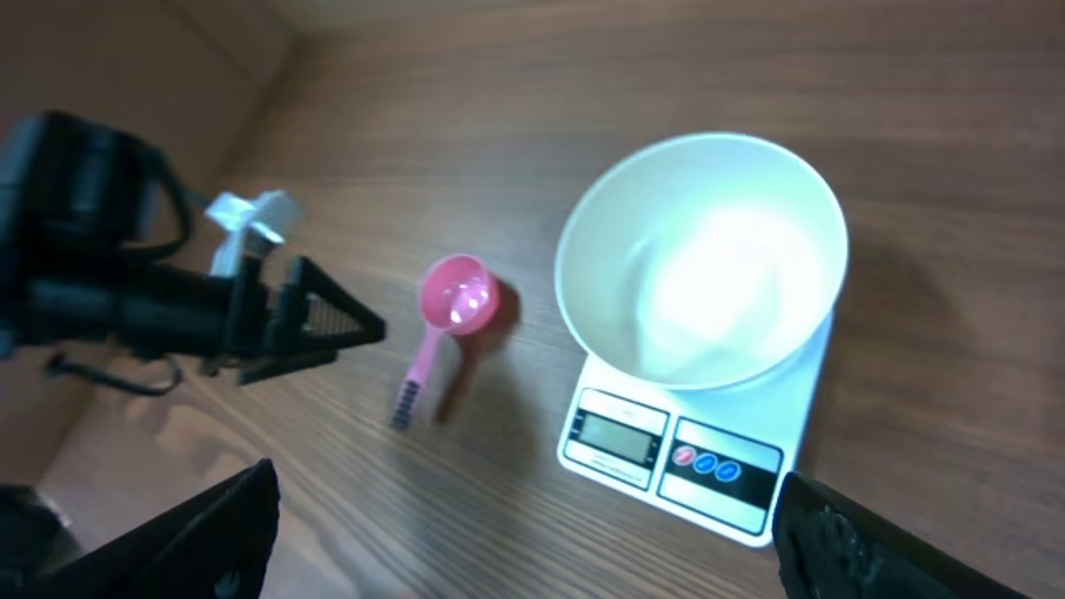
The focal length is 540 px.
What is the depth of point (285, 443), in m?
0.551
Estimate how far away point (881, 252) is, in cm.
36.7
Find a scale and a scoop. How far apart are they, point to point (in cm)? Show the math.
Scale: pixel (693, 450), depth ~ 35.4 cm
Scoop: pixel (460, 288), depth ~ 51.2 cm
Difference across the image ~ 20.4 cm
Depth difference = 51.2 - 35.4 = 15.8 cm
Total distance = sqrt(difference across the image**2 + depth difference**2) = sqrt(20.4**2 + 15.8**2) = 25.8 cm
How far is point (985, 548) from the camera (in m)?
0.287
